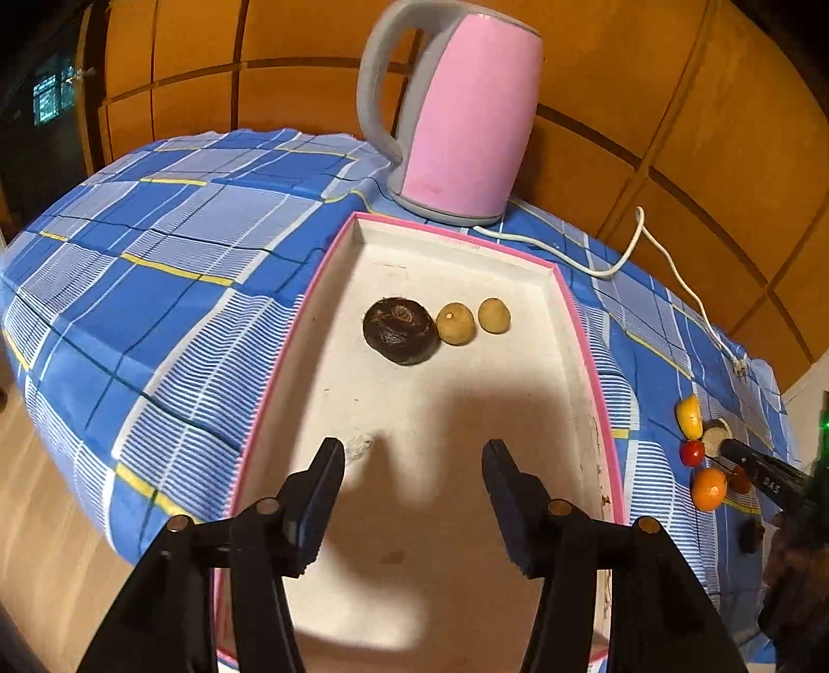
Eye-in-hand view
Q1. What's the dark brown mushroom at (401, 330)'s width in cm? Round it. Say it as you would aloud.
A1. Five centimetres

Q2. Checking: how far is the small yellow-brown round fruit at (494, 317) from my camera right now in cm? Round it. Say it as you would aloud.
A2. Twenty-two centimetres

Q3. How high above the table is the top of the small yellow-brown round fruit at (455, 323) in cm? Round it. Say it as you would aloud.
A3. Three centimetres

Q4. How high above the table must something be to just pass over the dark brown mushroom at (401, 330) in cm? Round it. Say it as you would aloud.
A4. Three centimetres

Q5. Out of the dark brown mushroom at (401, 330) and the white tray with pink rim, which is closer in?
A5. The white tray with pink rim

